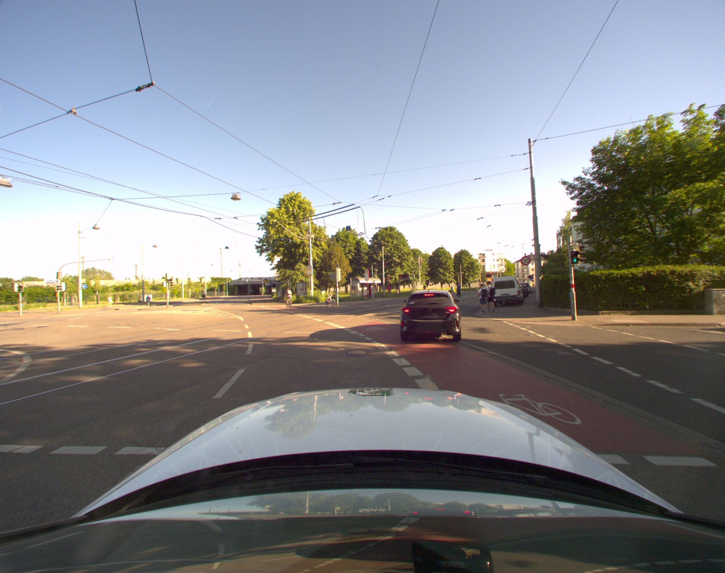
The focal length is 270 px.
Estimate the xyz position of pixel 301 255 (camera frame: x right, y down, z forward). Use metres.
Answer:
(-10.17, -4.52, 41.47)

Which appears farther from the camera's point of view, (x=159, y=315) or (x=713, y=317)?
(x=159, y=315)

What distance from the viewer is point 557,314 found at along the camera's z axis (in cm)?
1322

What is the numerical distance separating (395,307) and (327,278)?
24.3 m

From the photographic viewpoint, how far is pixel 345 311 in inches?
721

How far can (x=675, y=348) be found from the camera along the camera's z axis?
6172 millimetres

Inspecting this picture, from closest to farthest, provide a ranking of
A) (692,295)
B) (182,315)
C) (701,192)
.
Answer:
(692,295) → (701,192) → (182,315)

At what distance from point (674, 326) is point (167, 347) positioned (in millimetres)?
16735

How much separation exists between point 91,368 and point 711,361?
12488 mm

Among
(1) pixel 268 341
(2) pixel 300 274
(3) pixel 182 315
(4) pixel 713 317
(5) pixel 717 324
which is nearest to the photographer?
(1) pixel 268 341

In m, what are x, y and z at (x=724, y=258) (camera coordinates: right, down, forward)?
(16.54, -1.20, 12.57)

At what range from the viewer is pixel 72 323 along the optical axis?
14861 mm

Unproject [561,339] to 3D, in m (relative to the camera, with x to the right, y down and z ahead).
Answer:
(5.37, 1.49, 7.50)

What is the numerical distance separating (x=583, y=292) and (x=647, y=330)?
4305 millimetres

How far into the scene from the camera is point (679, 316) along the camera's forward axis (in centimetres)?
1089

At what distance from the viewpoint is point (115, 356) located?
23.1ft

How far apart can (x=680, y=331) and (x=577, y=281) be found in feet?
16.4

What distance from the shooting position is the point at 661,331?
8.54m

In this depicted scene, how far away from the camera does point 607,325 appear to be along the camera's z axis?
398 inches

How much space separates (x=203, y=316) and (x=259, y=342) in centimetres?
1204

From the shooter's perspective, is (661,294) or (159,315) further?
(159,315)

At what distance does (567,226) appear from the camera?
5413 cm

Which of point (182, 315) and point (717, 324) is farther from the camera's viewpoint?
point (182, 315)
